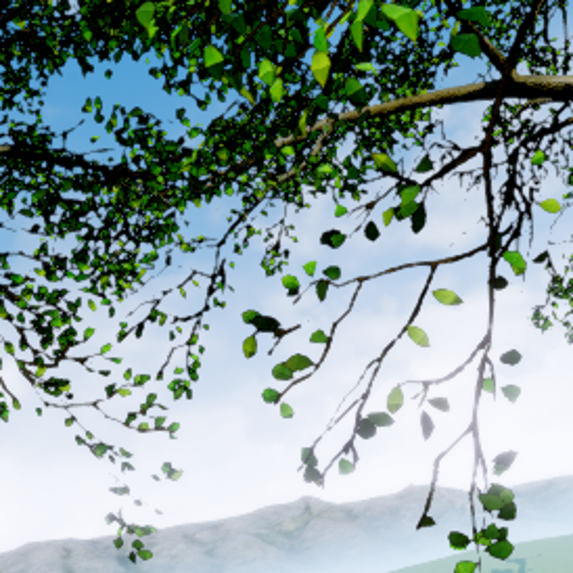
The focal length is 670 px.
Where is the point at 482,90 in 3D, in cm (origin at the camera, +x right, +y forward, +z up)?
(493, 1793, 498)

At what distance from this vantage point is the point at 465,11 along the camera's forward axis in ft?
9.36

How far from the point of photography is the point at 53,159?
10.2m

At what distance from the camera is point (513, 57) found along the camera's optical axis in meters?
4.39

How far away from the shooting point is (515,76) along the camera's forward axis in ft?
57.4

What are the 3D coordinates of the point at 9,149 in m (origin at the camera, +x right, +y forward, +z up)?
(-4.24, 10.00, 2.05)

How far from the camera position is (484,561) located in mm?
68076

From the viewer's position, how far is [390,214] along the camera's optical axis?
413 cm

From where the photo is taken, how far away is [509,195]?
4498 millimetres

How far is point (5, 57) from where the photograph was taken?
2048cm

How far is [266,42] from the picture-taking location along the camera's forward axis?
138 inches
